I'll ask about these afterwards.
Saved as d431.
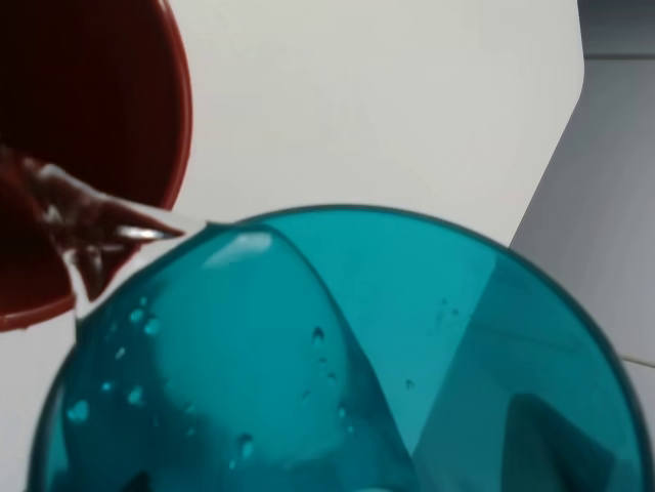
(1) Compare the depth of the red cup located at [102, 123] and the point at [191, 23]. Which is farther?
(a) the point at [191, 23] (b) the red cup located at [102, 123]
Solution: a
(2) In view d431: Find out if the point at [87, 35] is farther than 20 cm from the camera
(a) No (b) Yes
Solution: a
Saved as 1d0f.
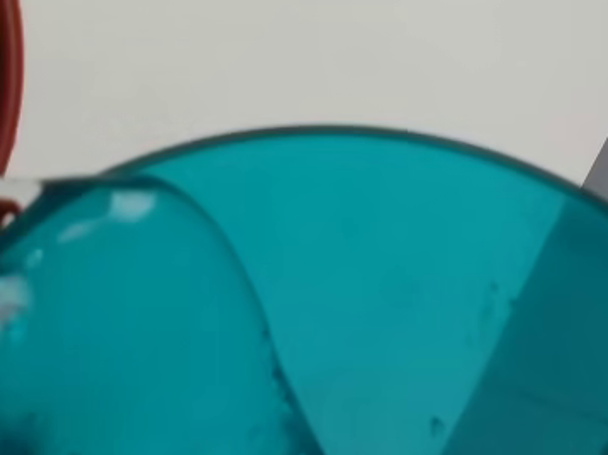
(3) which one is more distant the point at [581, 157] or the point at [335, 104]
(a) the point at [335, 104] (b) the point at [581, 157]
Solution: b
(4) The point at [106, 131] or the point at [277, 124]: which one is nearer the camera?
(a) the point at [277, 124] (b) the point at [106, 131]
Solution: b
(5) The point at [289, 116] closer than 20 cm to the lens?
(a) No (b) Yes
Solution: a
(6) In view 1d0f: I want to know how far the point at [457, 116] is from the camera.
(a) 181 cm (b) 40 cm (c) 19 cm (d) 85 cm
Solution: b
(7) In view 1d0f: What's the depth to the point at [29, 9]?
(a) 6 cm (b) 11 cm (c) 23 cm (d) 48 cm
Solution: c
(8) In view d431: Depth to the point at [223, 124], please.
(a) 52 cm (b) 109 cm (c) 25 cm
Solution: c
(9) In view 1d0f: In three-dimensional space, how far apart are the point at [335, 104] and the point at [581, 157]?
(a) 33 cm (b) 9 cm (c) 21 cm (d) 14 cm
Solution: c
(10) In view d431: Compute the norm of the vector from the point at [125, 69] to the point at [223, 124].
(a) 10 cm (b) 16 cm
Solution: a
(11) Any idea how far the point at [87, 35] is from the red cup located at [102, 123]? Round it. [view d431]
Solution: 2 cm.
